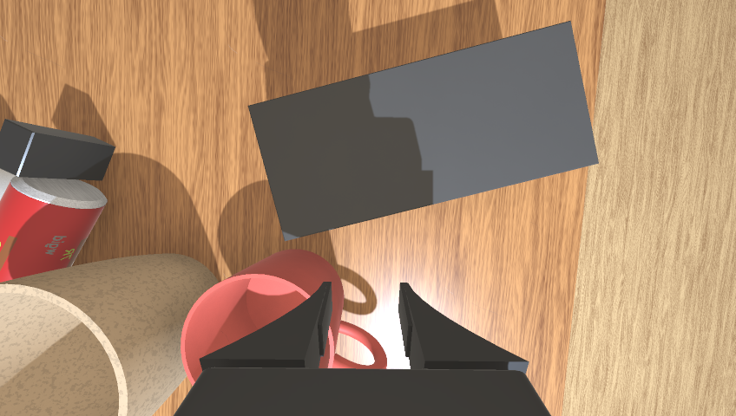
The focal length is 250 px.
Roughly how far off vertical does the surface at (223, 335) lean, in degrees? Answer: 2°
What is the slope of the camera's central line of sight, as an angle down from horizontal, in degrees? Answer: 87°
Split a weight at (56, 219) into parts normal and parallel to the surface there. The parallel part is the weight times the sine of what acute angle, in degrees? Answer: 55°
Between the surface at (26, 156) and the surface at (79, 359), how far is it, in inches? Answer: 6.4 inches
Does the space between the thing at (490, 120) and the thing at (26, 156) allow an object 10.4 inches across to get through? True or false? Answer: False
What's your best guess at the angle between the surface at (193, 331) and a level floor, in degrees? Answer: 89°
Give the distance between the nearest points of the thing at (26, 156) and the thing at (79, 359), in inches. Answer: 2.9 inches
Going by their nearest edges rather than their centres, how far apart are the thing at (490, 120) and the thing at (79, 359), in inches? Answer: 3.9 inches
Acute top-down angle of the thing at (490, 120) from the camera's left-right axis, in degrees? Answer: 14°
